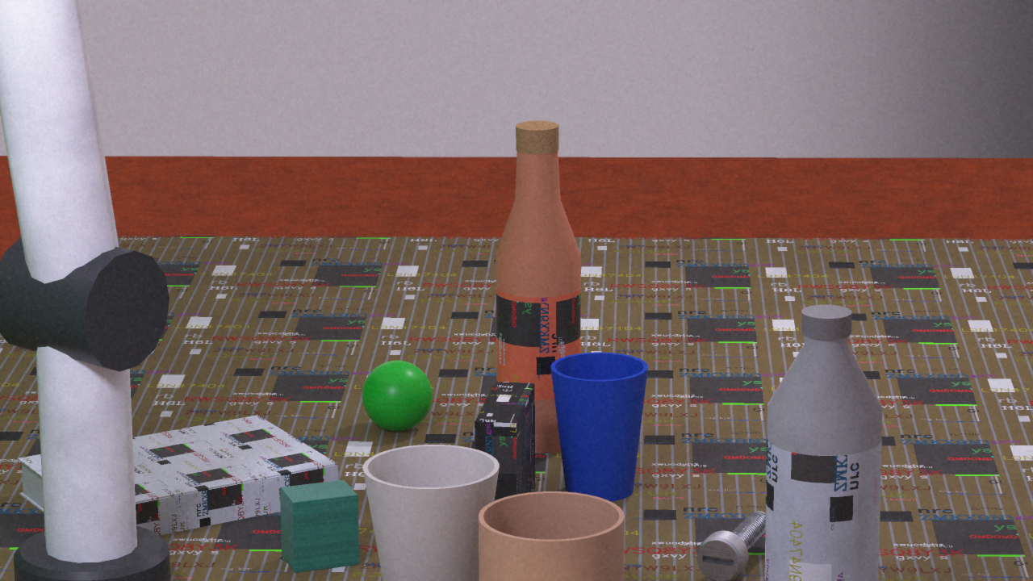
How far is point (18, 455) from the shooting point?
2265 mm

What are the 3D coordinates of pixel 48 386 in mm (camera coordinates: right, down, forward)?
(-284, 58, 1936)

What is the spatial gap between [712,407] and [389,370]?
0.247 metres

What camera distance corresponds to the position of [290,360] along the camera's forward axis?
2.480m

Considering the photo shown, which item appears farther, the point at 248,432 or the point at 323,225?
the point at 323,225

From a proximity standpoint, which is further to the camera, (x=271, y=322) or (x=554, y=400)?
(x=271, y=322)

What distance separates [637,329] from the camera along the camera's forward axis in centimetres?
255.3

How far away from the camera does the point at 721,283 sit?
8.795ft

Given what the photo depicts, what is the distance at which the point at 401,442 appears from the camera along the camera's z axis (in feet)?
7.499

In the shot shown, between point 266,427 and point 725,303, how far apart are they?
0.526 meters

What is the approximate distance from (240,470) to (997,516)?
0.507 metres

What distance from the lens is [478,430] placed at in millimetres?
2093

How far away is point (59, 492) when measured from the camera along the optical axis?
195.1 centimetres

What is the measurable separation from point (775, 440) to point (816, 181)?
14.684 ft

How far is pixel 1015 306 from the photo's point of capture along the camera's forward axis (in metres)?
2.609

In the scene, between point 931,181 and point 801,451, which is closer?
point 801,451

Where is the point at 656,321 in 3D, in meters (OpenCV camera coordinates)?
(0.113, 0.025, 2.574)
